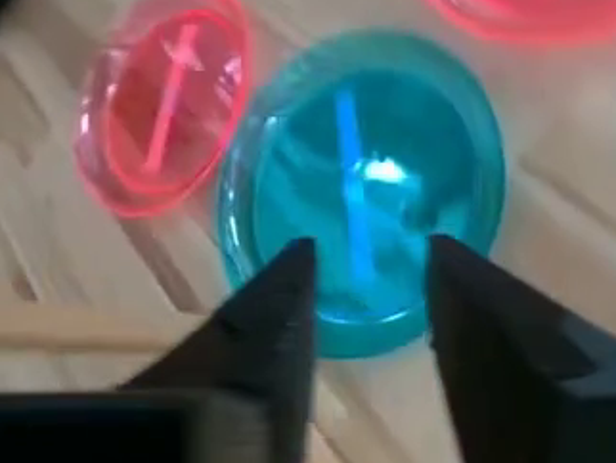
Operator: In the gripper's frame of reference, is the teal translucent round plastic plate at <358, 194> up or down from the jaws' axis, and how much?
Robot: down by 2.6 in
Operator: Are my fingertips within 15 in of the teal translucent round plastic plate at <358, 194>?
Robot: yes
